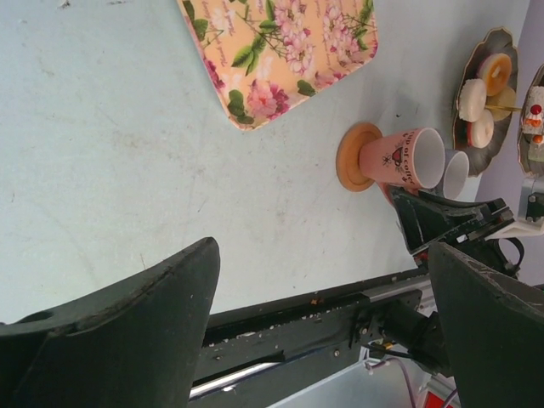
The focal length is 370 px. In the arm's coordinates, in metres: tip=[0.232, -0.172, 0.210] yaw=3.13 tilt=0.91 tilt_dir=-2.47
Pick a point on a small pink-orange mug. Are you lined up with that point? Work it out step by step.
Small pink-orange mug: pixel (402, 159)
Where the gripper would land if lowered vertically: (138, 162)
Offset right in the image ≈ 0.243 m
Offset up in the image ≈ -0.025 m
Image right, in the arm's axes = (cos(yaw), sin(yaw)) = (cos(3.13), sin(3.13)) = (-1.000, 0.012)
Image up, in the arm's axes = (-sin(yaw), cos(yaw)) = (-0.012, -1.000)
Move = offset right × image right + offset up × image up = 0.243 × (-1.000, 0.012) + (-0.025) × (-0.012, -1.000) = (-0.243, 0.028) m
Target = tip + move = (0.232, -0.172) + (-0.243, 0.028) = (-0.011, -0.144) m
Length of the move = √((-0.243)² + 0.028²) = 0.245 m
Lined up (within 0.02 m)? 0.245 ≥ 0.02, so no
